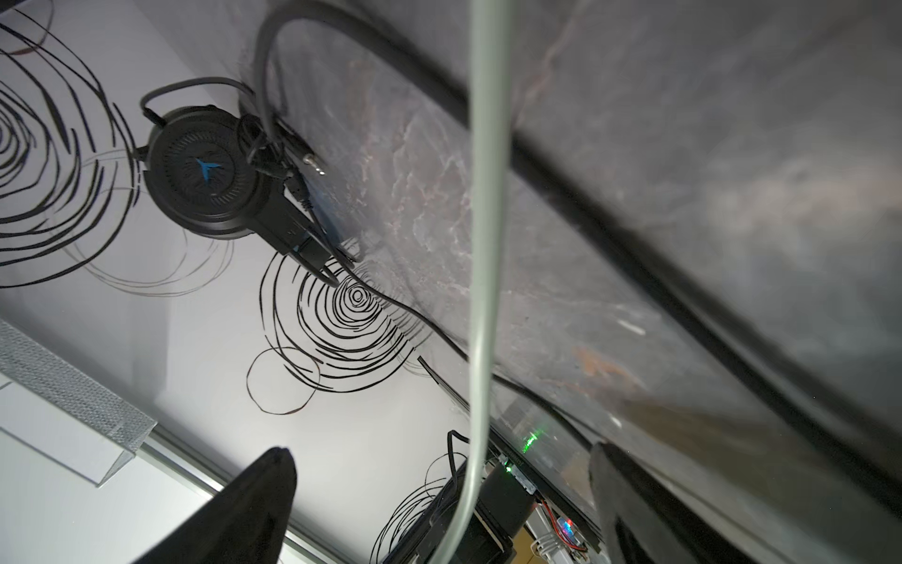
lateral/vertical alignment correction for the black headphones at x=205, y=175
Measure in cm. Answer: left by 18.6 cm, up by 4.5 cm
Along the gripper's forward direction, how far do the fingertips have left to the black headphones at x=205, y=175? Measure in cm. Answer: about 20.1 cm
